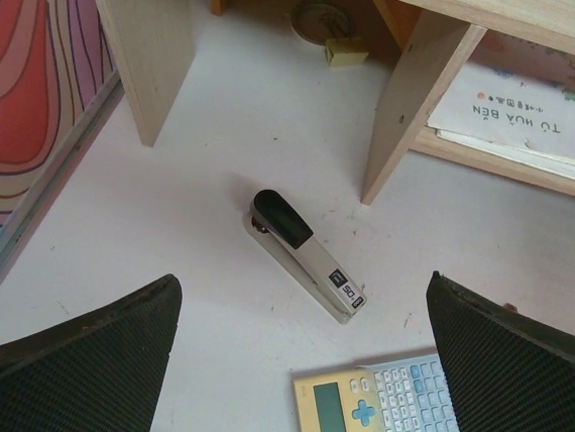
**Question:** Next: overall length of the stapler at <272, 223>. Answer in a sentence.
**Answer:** The real-world length of the stapler at <272, 223> comes to approximately 141 mm.

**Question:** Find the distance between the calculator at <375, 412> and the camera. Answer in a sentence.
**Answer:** The photo places the calculator at <375, 412> at a depth of 354 mm.

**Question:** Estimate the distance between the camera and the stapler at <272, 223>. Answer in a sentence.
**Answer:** The stapler at <272, 223> appears at a camera distance of 369 mm.

